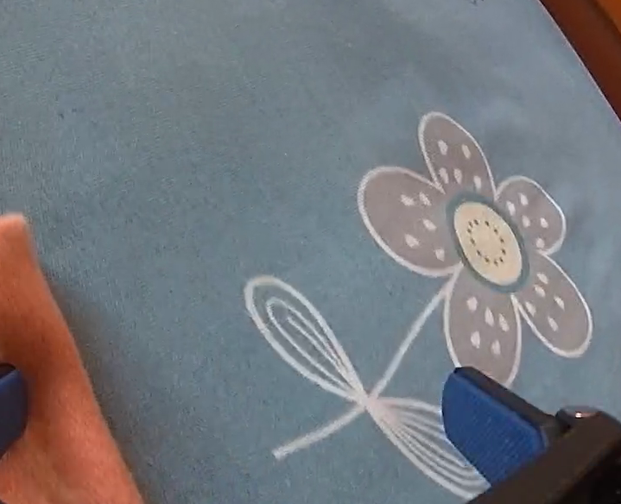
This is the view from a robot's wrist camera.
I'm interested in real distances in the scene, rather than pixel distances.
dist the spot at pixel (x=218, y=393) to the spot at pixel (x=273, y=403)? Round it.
2 cm
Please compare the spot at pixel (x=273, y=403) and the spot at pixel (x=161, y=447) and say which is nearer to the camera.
the spot at pixel (x=161, y=447)
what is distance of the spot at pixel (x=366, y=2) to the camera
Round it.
34 cm
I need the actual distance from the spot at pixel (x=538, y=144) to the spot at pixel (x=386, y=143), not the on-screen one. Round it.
15 cm
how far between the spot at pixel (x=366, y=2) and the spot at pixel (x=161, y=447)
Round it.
26 cm
